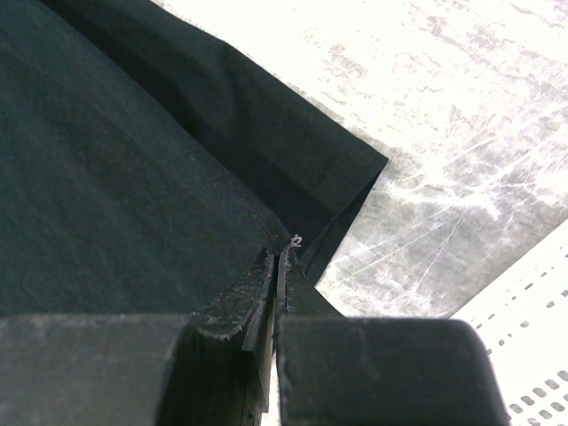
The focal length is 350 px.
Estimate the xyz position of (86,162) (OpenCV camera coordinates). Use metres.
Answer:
(-0.134, -0.032, 0.227)

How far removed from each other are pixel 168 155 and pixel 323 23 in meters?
0.12

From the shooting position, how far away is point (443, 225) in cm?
21.1

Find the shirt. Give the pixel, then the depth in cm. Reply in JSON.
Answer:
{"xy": [114, 195], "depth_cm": 22.9}

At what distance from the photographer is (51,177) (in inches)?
9.21

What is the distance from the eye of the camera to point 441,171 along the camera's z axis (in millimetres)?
203

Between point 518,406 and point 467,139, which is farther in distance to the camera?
point 518,406

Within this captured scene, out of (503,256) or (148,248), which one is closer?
(503,256)

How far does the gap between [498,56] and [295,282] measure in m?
0.17

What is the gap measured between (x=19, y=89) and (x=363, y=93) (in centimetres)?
21.5

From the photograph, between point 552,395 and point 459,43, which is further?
point 552,395

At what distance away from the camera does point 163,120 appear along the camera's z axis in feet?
0.68

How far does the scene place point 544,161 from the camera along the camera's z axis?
0.19m

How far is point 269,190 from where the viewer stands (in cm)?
21.3

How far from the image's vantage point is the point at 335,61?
0.20m

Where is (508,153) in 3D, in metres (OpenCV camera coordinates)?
(0.122, -0.033, 0.194)

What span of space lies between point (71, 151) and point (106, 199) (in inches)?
1.50

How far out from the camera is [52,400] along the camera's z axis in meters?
0.03
